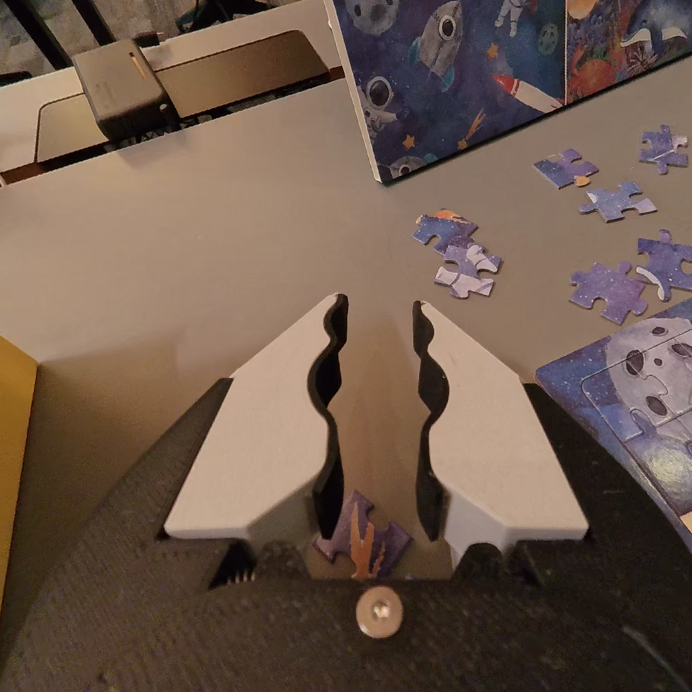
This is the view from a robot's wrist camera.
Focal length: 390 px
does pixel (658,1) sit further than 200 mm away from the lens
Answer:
Yes
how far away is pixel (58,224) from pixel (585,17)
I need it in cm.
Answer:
They're about 38.7 cm apart.
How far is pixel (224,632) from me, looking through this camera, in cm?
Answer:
About 5.0 cm.
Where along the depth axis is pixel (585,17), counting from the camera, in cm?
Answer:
24.1 cm.
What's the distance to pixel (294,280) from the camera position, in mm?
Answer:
Somewhere near 237 mm.
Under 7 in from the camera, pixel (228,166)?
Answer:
No
